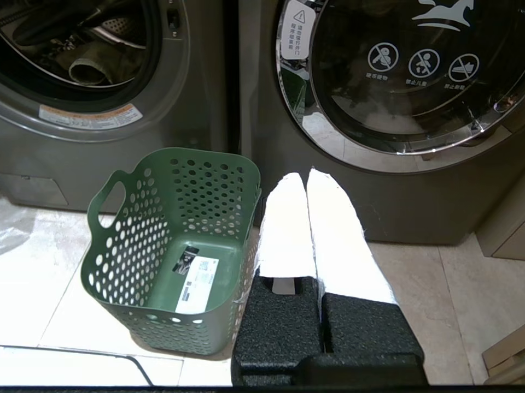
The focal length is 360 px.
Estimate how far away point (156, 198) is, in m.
0.864
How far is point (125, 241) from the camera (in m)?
0.737
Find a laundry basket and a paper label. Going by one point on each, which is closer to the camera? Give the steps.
Laundry basket: at (163, 266), depth: about 92.7 cm
Paper label: at (108, 120), depth: about 80.7 cm
Depths: 80.7 < 92.7
Closer to the camera: paper label
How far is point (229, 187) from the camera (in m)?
0.876
